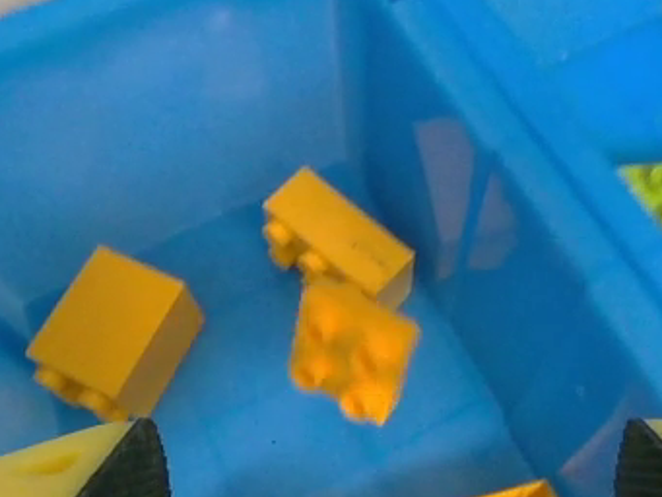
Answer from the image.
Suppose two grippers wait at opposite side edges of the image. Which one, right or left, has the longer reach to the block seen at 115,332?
right
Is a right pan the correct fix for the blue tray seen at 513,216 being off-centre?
yes
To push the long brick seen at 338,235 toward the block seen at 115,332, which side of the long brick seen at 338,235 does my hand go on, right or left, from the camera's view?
right
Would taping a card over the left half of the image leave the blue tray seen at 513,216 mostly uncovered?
yes
